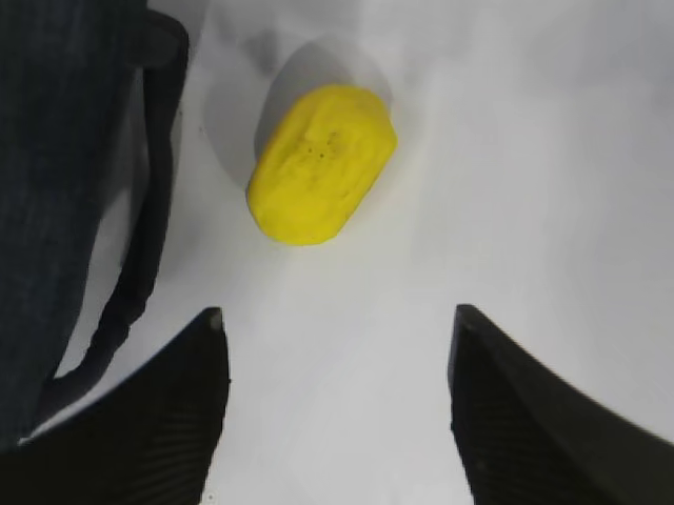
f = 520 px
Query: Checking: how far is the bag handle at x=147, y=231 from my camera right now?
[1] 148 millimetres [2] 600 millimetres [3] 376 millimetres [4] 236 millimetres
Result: [4]
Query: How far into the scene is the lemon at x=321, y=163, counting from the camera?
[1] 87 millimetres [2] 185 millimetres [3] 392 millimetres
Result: [2]
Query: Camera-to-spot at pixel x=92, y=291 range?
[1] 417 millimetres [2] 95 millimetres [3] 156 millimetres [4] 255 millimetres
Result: [4]
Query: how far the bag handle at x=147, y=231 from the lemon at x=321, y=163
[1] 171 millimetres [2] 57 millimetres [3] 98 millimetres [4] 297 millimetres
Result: [3]
